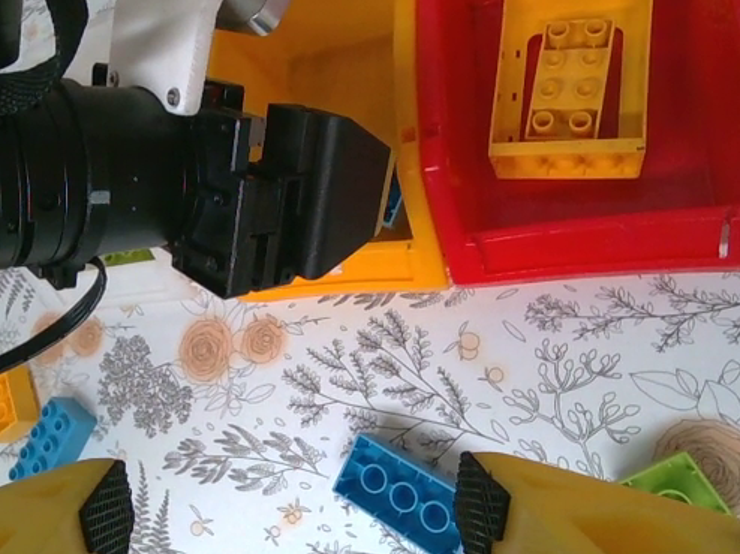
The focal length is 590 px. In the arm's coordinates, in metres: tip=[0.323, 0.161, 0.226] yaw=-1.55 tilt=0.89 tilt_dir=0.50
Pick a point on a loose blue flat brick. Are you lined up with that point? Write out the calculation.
Loose blue flat brick: at (405, 497)
Going straight down, the gripper lands at: (515, 463)
Error right in the picture ≈ -0.047 m
Error up in the picture ≈ -0.014 m
Picture right, in the arm's axes = (cos(yaw), sin(yaw)) = (cos(-1.55), sin(-1.55)) = (0.021, -1.000)
Picture up, in the arm's axes = (-sin(yaw), cos(yaw)) = (1.000, 0.021)
Move = error right × picture right + error up × picture up = -0.047 × (0.021, -1.000) + (-0.014) × (1.000, 0.021) = (-0.015, 0.047) m
New position = tip + move = (0.323, 0.161) + (-0.015, 0.047) = (0.308, 0.208) m
Length of the move = √((-0.015)² + 0.047²) = 0.049 m
Lined up (within 0.02 m)? 0.049 ≥ 0.02, so no
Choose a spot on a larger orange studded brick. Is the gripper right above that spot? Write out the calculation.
Larger orange studded brick: at (566, 66)
Going straight down, the gripper lands at: (515, 463)
Error right in the picture ≈ 0.052 m
Error up in the picture ≈ 0.179 m
Picture right, in the arm's axes = (cos(yaw), sin(yaw)) = (cos(-1.55), sin(-1.55)) = (0.021, -1.000)
Picture up, in the arm's axes = (-sin(yaw), cos(yaw)) = (1.000, 0.021)
Move = error right × picture right + error up × picture up = 0.052 × (0.021, -1.000) + 0.179 × (1.000, 0.021) = (0.180, -0.048) m
New position = tip + move = (0.323, 0.161) + (0.180, -0.048) = (0.503, 0.113) m
Length of the move = √(0.180² + (-0.048)²) = 0.186 m
Lined up (within 0.02 m)? 0.186 ≥ 0.02, so no
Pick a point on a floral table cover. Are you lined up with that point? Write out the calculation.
Floral table cover: at (297, 381)
Going straight down, the gripper lands at: (515, 463)
Error right in the picture ≈ -0.112 m
Error up in the picture ≈ 0.045 m
Picture right, in the arm's axes = (cos(yaw), sin(yaw)) = (cos(-1.55), sin(-1.55)) = (0.021, -1.000)
Picture up, in the arm's axes = (-sin(yaw), cos(yaw)) = (1.000, 0.021)
Move = error right × picture right + error up × picture up = -0.112 × (0.021, -1.000) + 0.045 × (1.000, 0.021) = (0.043, 0.113) m
New position = tip + move = (0.323, 0.161) + (0.043, 0.113) = (0.366, 0.274) m
Length of the move = √(0.043² + 0.113²) = 0.121 m
Lined up (within 0.02 m)? 0.121 ≥ 0.02, so no
